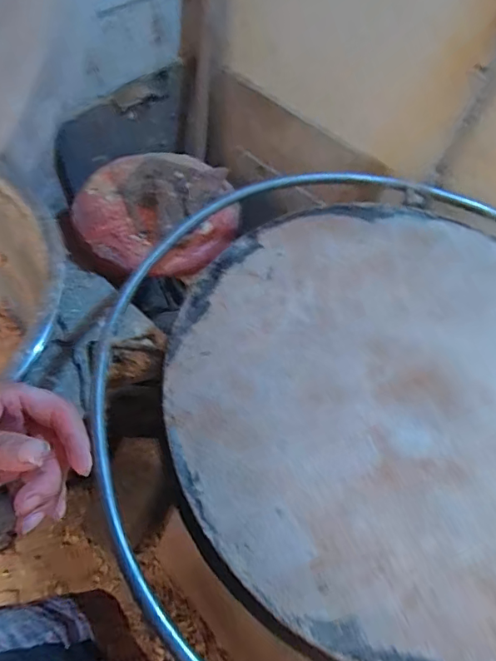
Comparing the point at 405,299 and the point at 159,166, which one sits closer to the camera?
the point at 405,299

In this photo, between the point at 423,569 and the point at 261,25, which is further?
the point at 261,25

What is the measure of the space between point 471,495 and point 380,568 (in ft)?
0.464

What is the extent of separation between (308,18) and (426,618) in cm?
128.3

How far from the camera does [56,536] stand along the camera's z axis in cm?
127.5

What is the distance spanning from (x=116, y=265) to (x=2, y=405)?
0.647 metres

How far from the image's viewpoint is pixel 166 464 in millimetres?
1217

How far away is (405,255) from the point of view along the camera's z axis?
28.25 inches

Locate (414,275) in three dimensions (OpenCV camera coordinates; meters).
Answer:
(0.244, -0.081, 0.695)

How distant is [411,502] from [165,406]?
0.304m

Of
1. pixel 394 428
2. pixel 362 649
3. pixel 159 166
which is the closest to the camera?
pixel 362 649

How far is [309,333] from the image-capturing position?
635 millimetres

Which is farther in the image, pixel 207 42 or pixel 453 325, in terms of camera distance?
pixel 207 42

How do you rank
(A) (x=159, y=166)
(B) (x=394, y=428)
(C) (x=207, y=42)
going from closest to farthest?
1. (B) (x=394, y=428)
2. (A) (x=159, y=166)
3. (C) (x=207, y=42)

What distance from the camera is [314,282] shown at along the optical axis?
68.4 centimetres

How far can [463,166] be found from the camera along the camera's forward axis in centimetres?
87.9

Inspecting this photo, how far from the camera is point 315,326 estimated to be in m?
0.640

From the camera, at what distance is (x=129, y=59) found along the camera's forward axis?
1.137 m

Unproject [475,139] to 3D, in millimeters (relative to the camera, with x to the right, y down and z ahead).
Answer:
(407, -342, 845)

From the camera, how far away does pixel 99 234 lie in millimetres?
908

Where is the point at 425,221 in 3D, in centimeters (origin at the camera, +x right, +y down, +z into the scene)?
(29.2, -18.0, 77.6)

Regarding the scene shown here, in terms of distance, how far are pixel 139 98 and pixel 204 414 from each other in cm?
91.1

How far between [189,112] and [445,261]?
0.820m
